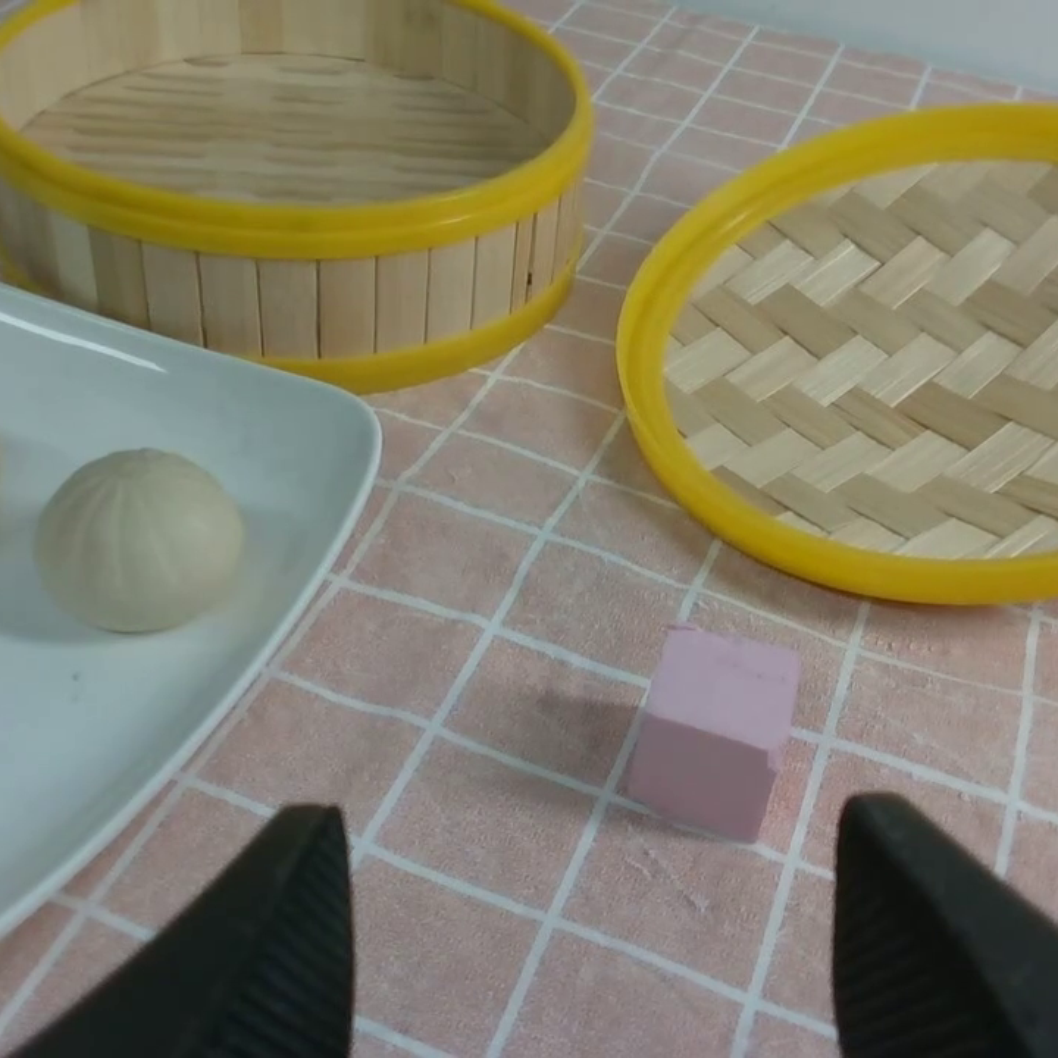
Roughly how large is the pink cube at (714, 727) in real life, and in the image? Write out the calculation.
Actual size ≈ 4.7 cm
Endpoints: (688, 823), (738, 639)
Size in pixels = √((738 − 688)² + (823 − 639)²) = 191 px
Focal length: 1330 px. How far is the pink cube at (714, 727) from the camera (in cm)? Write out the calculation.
Depth = focal length × actual size ÷ size in pixels = 1330 × 4.7 ÷ 191 = 32.7 cm
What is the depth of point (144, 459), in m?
0.35
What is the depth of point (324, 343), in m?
0.44
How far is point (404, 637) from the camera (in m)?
0.37
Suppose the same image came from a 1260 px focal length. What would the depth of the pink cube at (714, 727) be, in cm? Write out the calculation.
Depth = focal length × actual size ÷ size in pixels = 1260 × 4.7 ÷ 191 = 31.0 cm
